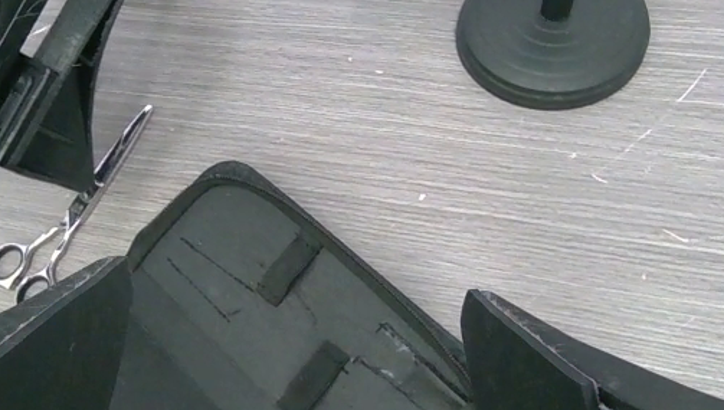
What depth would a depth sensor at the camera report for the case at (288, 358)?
Approximately 0.314 m.
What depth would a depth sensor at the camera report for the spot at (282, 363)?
Approximately 0.314 m.
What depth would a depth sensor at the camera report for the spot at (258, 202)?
Approximately 0.340 m.
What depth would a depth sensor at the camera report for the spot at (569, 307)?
Approximately 0.325 m.
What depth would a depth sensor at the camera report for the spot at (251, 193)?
Approximately 0.342 m.
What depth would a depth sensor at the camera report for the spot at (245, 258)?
Approximately 0.335 m.
